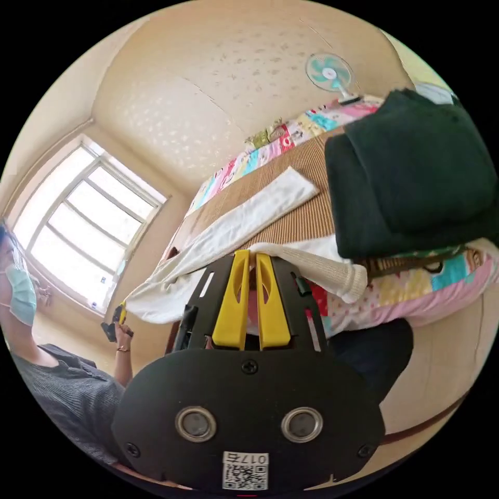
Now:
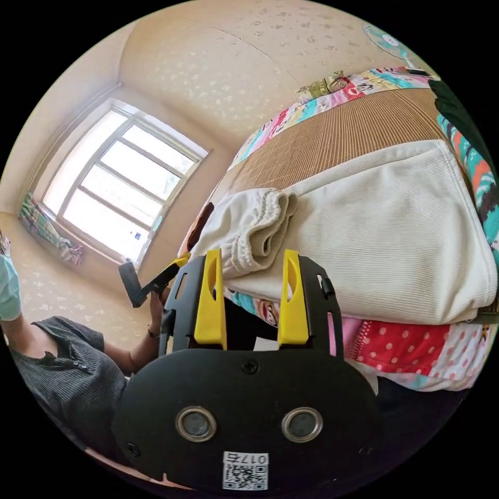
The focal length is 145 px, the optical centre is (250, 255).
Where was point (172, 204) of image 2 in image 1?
[135, 248]
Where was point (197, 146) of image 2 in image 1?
[157, 192]
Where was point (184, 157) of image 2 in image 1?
[144, 202]
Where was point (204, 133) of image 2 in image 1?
[163, 179]
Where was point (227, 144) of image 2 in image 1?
[183, 190]
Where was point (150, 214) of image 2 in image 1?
[114, 259]
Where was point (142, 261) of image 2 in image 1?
[108, 305]
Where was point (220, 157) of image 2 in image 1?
[177, 203]
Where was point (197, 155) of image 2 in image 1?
[156, 201]
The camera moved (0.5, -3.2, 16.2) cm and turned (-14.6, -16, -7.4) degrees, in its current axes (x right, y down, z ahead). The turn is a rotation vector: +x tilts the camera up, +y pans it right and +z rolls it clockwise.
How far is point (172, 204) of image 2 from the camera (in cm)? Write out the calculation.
Same point in image 1: (135, 248)
Lens distortion: too large to triangulate
Depth by eye ≈ 145.7 cm
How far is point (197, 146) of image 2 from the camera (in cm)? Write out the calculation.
Same point in image 1: (157, 192)
Lens distortion: too large to triangulate
Depth by eye ≈ 149.7 cm
